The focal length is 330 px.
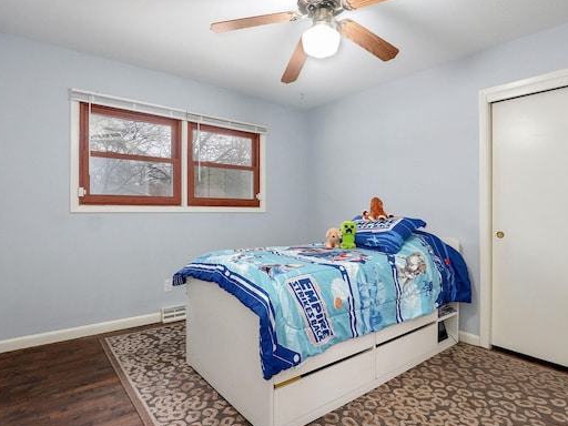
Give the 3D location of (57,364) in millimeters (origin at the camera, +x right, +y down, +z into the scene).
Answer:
(-1630, 1089, 2388)

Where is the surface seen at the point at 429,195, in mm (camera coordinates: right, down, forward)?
(1387, -162, 3116)

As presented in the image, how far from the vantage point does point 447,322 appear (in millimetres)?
2782

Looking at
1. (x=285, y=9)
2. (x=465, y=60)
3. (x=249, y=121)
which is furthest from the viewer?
(x=249, y=121)

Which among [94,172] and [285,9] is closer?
[285,9]

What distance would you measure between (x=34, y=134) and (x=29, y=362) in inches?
69.2

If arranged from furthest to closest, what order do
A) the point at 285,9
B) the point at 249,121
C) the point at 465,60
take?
1. the point at 249,121
2. the point at 465,60
3. the point at 285,9

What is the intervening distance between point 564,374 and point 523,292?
1.94ft

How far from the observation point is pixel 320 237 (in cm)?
435

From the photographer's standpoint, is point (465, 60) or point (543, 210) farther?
point (465, 60)

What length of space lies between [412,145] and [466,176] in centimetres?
62

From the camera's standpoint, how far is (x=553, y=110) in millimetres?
2418

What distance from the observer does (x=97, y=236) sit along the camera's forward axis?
299 cm

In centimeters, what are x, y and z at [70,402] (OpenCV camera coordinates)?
(-124, 110, 192)

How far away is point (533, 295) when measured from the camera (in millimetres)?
2514

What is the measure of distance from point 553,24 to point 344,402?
2.95 m

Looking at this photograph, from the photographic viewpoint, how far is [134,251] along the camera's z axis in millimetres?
3179

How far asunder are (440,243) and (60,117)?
11.0 ft

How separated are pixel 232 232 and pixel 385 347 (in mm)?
2229

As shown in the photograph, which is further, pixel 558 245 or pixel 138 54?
pixel 138 54

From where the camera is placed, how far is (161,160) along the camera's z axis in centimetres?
336

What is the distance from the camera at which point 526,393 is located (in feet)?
6.54

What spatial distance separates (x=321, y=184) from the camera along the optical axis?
4.28 metres
